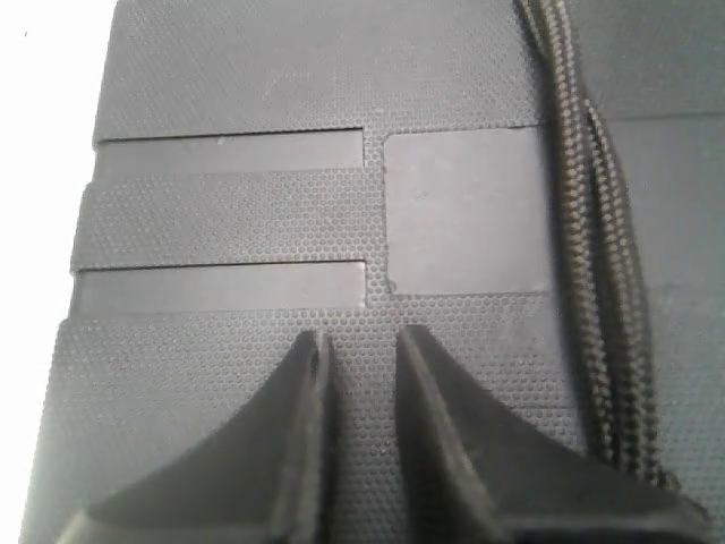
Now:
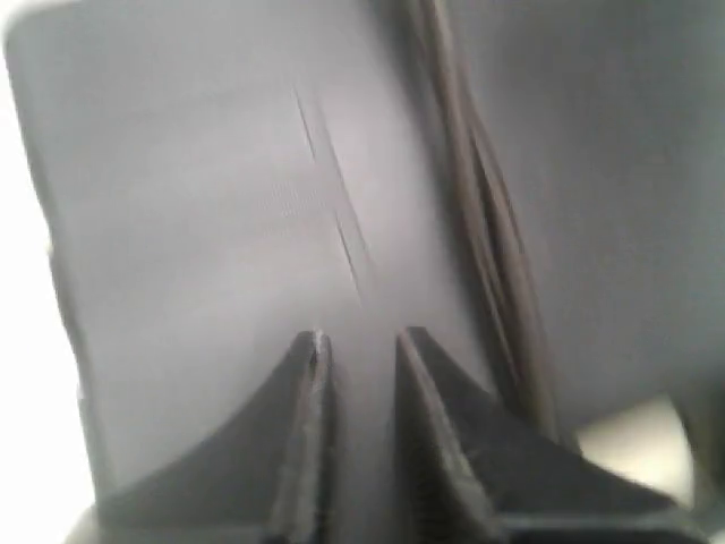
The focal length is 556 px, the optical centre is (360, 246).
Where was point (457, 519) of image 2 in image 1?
on the gripper
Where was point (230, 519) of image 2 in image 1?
on the gripper
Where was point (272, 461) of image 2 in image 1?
on the gripper
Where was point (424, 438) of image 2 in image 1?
on the gripper
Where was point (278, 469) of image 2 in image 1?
on the gripper
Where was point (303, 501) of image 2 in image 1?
on the gripper
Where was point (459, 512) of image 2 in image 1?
on the gripper
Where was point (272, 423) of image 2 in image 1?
on the gripper
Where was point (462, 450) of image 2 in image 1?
on the gripper
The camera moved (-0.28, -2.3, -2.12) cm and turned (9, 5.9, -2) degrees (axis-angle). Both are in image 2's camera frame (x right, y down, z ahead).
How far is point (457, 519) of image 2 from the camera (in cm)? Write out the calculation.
Match in image 1: it moves with the camera, so can't triangulate
Estimated depth ≈ 5.7 cm
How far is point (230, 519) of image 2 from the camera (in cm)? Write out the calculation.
Match in image 1: it moves with the camera, so can't triangulate
Estimated depth ≈ 5.2 cm
